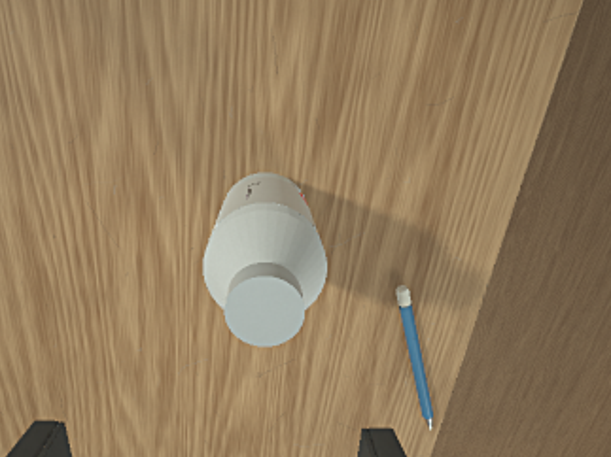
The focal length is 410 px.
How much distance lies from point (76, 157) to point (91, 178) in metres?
0.015

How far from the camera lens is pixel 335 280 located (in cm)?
28.8

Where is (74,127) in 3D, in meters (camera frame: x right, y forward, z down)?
(-0.142, 0.240, -0.061)

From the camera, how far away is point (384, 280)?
0.957ft

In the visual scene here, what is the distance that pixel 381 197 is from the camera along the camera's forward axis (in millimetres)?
273

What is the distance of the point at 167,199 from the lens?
259 mm

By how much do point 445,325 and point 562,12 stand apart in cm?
19.9

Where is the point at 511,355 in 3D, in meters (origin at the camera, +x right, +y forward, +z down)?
(0.653, 1.375, 0.420)

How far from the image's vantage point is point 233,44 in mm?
237

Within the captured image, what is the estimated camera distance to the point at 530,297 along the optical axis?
1.311 metres

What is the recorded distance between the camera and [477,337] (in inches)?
52.77

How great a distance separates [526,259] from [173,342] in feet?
4.003

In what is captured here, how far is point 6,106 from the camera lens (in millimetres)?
232
